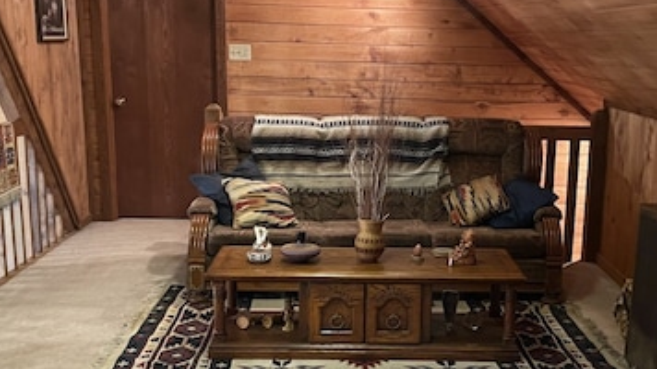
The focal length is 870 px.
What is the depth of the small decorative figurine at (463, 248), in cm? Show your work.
Opposite edges: (466, 230), (466, 265)
Physical size ≈ 16.2 cm
Size in pixels = 265 - 230 = 35 px
Depth = focal length × physical size / size in pixels = 870 × 16.2 / 35 = 402.7 cm
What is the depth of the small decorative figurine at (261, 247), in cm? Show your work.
Opposite edges: (264, 226), (255, 263)
Physical size ≈ 17.3 cm
Size in pixels = √((264 - 255)² + (263 - 226)²) = 38 px
Depth = focal length × physical size / size in pixels = 870 × 17.3 / 38 = 396.1 cm
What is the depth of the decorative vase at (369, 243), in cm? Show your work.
Opposite edges: (369, 219), (369, 263)
Physical size ≈ 19.8 cm
Size in pixels = 263 - 219 = 44 px
Depth = focal length × physical size / size in pixels = 870 × 19.8 / 44 = 391.5 cm
